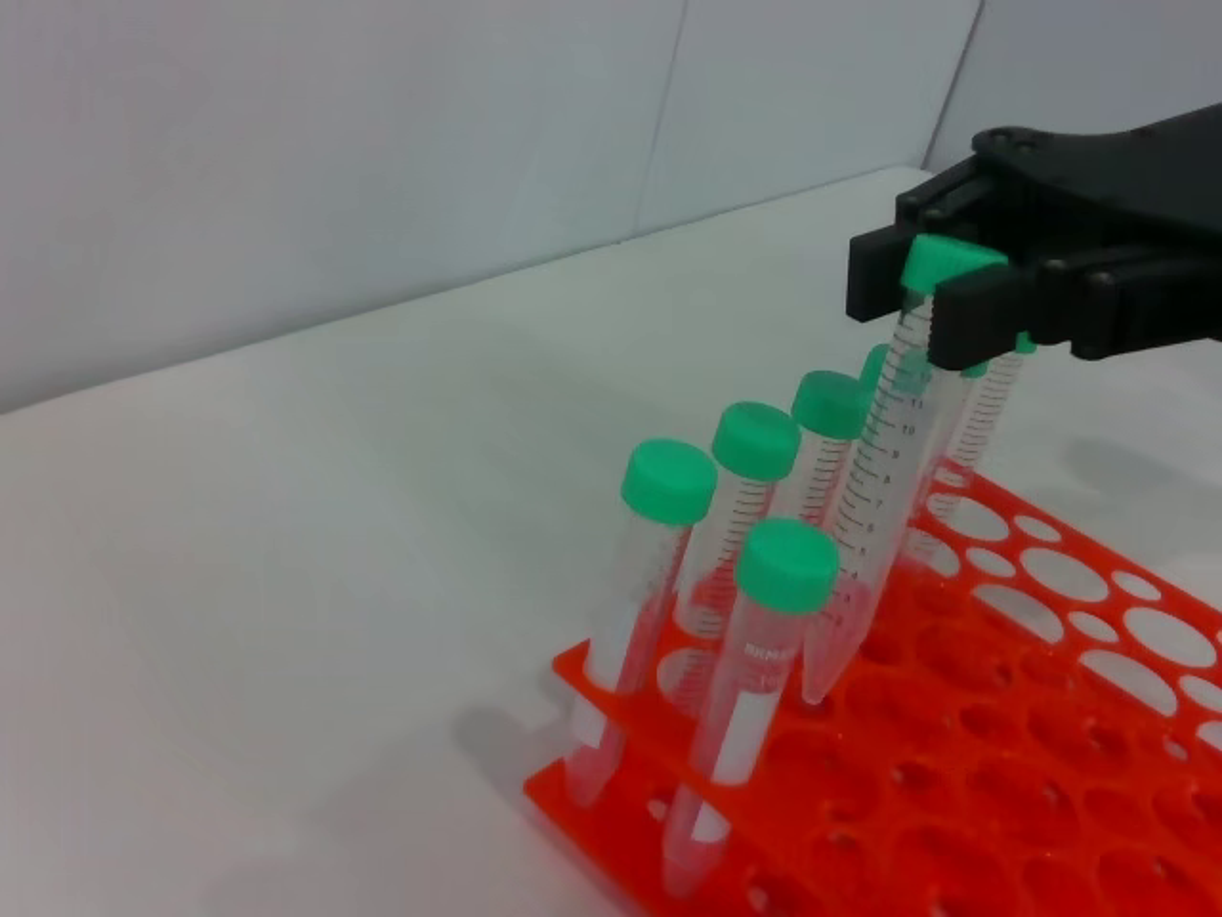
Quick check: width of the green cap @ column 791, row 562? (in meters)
~0.019 m.
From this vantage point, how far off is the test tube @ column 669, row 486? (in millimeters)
~254 mm.
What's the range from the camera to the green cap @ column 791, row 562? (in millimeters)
~237 mm.
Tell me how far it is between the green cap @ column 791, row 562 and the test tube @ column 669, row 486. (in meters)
~0.033 m.
